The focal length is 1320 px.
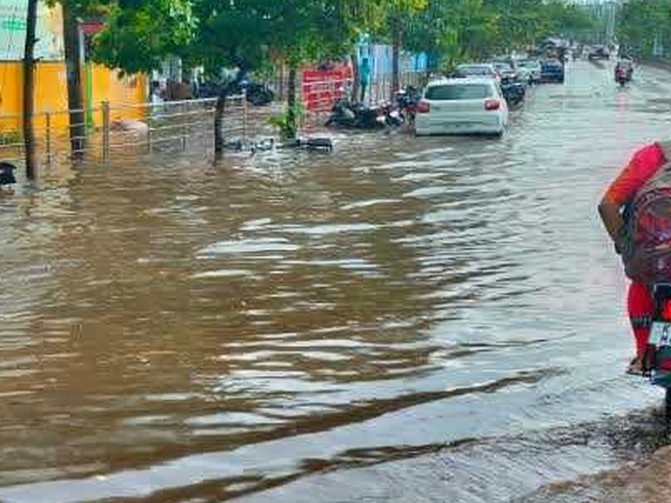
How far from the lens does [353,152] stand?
85.5 ft

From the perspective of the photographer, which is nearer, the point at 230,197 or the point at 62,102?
the point at 230,197

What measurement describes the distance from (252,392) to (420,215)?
8777 millimetres

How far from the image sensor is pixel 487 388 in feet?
22.9

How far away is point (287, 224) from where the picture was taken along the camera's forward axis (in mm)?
14369

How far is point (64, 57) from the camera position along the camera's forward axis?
3378cm

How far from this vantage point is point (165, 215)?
50.0 feet

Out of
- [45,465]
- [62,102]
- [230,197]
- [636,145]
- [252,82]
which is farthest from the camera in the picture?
[252,82]

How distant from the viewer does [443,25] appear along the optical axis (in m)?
47.3

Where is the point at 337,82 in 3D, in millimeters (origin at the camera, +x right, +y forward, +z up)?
(-14, 44637, 5616)

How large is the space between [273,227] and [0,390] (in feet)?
25.1

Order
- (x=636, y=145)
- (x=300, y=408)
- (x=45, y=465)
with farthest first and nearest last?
(x=636, y=145)
(x=300, y=408)
(x=45, y=465)

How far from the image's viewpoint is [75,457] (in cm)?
544

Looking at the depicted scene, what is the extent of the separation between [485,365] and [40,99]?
26.4 metres

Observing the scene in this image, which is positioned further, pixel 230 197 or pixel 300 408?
pixel 230 197

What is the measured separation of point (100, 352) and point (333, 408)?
1.76m

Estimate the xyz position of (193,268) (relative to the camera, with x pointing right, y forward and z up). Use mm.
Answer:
(-1184, 10990, -145)

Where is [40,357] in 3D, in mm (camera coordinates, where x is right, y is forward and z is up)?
(-1678, 7395, -602)

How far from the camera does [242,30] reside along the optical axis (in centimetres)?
2727

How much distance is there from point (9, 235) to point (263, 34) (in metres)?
14.7

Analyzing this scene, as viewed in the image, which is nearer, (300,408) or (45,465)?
(45,465)

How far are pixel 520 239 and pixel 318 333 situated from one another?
5340mm

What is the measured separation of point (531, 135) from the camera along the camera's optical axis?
3018 cm
